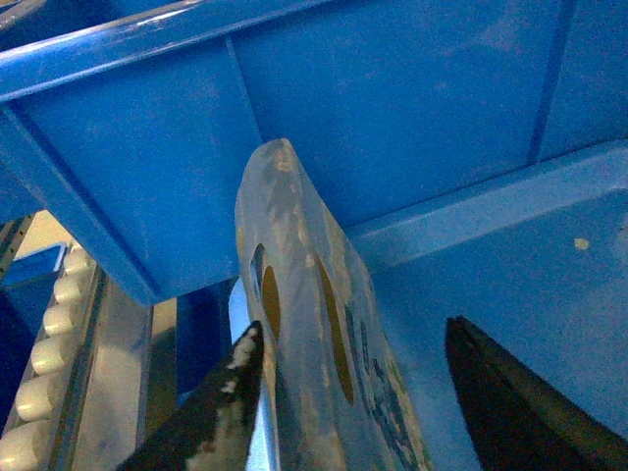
Prompt: Of the two, the surface at (102,51) and the surface at (116,420), which is closest to the camera?
Response: The surface at (102,51)

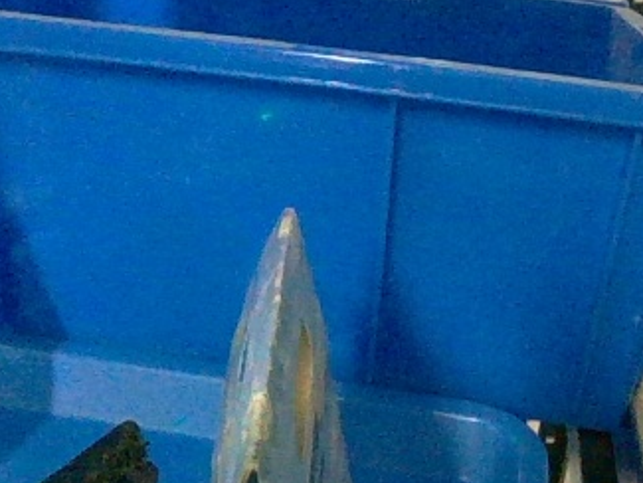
Prompt: Of the two, the surface at (568,398) and the surface at (424,0), which is closest to the camera?
Response: The surface at (568,398)

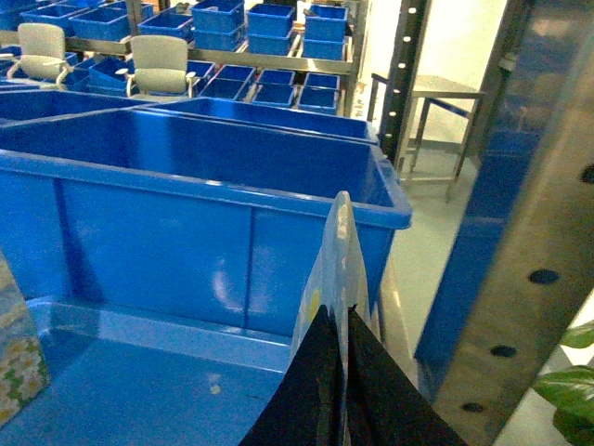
Prompt: Of the two, the surface at (570,430) and the surface at (272,360), which is closest to the camera?
Response: The surface at (272,360)

